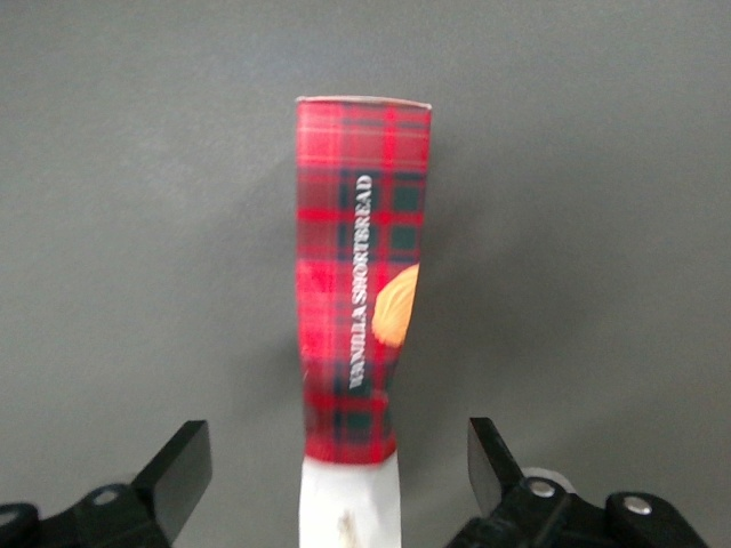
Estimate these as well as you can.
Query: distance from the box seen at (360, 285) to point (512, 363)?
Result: 0.151 m
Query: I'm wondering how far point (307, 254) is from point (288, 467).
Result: 0.172 m
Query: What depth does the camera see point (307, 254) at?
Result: 0.142 m
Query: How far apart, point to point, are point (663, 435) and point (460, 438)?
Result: 0.128 m
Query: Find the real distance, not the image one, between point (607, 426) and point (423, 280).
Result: 0.150 m
